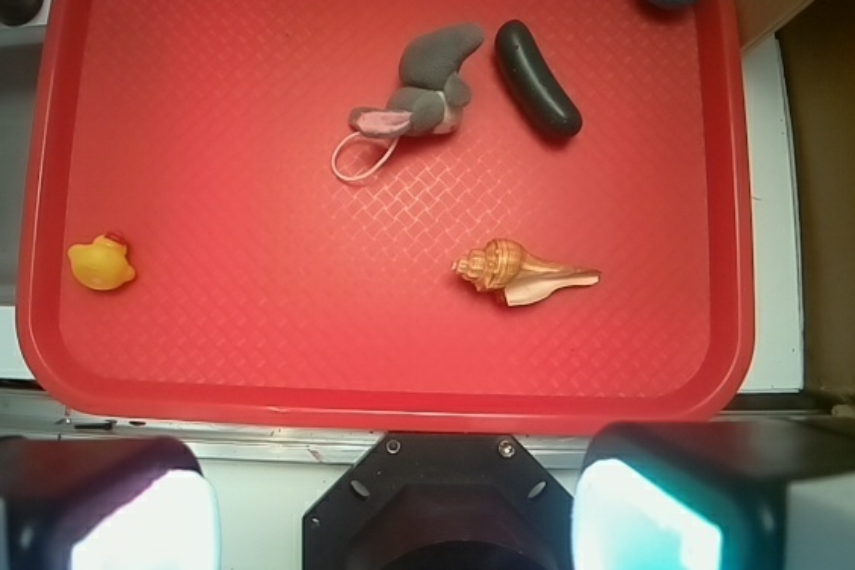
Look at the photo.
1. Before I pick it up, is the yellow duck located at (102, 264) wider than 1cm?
yes
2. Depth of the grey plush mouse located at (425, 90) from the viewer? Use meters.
0.277m
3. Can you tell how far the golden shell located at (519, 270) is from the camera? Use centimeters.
28.0cm
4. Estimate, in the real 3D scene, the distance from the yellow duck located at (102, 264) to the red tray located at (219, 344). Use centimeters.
8.2cm
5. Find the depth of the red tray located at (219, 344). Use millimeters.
296mm
